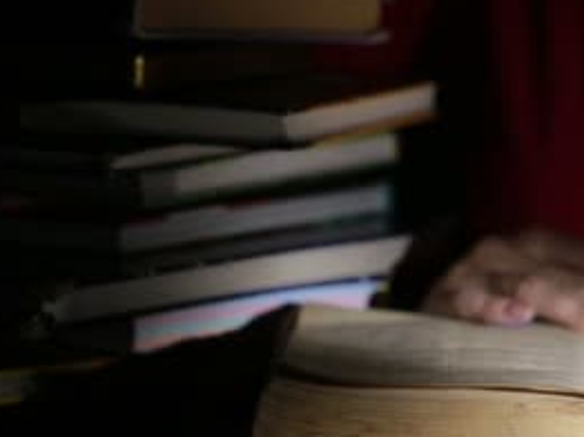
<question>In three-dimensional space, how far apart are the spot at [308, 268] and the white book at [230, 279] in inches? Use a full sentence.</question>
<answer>distance from the spot at [308, 268] to the white book at [230, 279] is roughly 1.8in</answer>
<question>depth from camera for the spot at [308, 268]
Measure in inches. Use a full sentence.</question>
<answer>The spot at [308, 268] is at a depth of 43.7in.</answer>
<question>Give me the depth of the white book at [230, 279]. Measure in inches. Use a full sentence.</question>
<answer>The white book at [230, 279] sits 42.6in from the camera.</answer>
